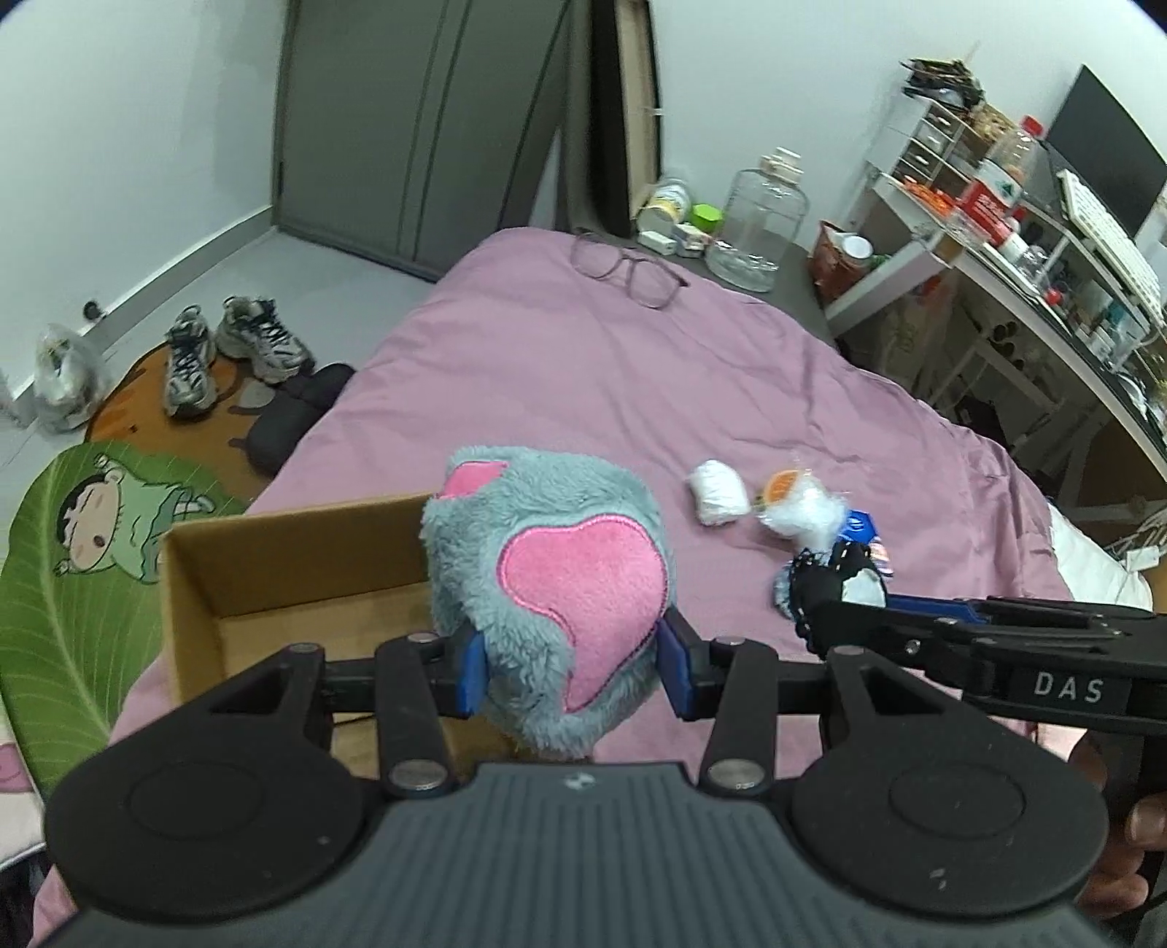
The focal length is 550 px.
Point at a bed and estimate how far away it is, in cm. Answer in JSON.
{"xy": [584, 380], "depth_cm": 46.7}
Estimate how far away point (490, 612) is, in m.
0.124
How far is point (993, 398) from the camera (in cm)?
106.4
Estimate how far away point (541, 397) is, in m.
0.442
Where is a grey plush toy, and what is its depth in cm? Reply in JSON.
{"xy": [555, 584], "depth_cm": 13.0}
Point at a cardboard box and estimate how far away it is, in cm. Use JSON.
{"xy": [292, 577], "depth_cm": 24.9}
